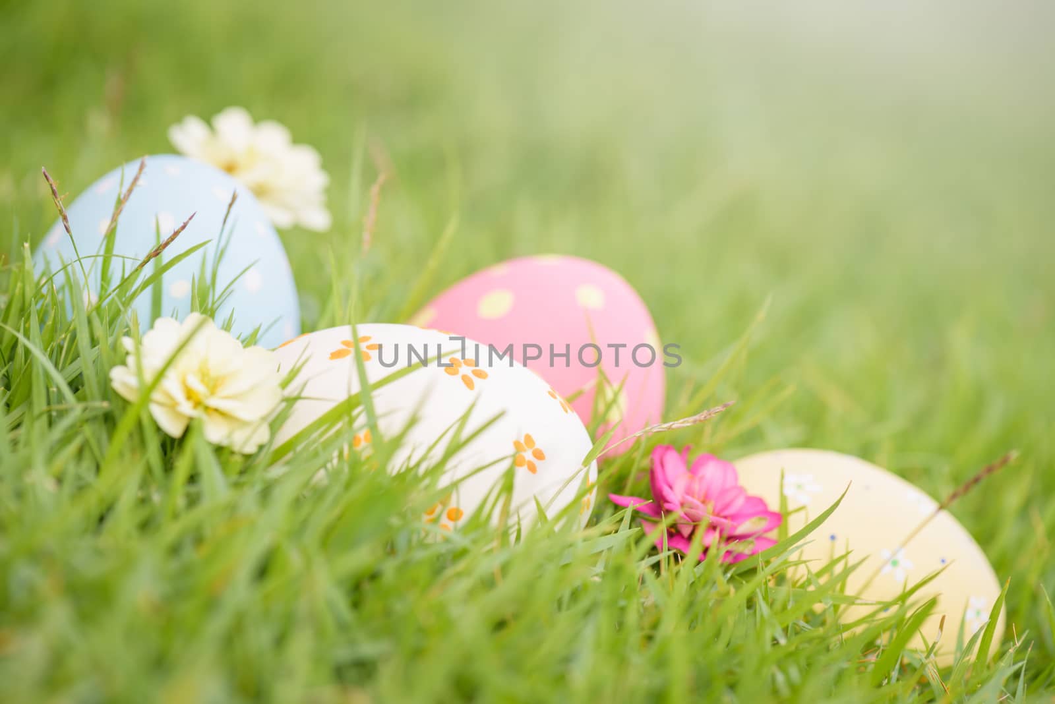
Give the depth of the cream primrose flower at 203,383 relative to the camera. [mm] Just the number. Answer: 139
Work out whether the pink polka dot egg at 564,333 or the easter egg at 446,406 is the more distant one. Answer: pink polka dot egg
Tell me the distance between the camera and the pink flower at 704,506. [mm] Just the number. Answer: 163
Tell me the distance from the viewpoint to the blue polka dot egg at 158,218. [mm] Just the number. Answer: 175
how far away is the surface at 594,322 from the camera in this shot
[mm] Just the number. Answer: 197
